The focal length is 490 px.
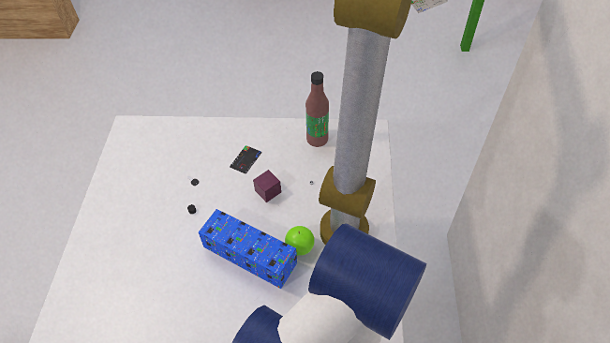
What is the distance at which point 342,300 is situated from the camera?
23.85 inches

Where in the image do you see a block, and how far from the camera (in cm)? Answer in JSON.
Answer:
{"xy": [267, 186], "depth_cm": 122.2}

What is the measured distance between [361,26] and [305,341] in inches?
17.84

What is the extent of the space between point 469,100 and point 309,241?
151.9 centimetres

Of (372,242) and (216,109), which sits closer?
(372,242)

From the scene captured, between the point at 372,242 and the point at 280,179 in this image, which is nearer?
the point at 372,242

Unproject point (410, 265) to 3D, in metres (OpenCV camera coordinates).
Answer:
(0.127, 0.113, 0.602)

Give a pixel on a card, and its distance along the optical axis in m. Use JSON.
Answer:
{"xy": [245, 159], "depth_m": 1.336}

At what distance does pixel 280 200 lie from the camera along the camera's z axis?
125.5 centimetres

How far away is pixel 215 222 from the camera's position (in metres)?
1.132

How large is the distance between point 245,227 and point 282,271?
0.137 meters

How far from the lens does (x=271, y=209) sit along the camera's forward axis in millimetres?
1238

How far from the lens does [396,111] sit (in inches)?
91.27

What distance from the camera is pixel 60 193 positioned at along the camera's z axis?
81.47 inches

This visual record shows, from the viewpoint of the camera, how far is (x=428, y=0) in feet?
3.971

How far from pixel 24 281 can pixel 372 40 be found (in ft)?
5.566

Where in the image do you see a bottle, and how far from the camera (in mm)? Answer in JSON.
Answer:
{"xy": [317, 112], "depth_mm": 1253}

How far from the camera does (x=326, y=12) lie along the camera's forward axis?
2796 millimetres

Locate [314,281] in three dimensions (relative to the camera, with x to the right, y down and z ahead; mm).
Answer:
(11, 137, 616)
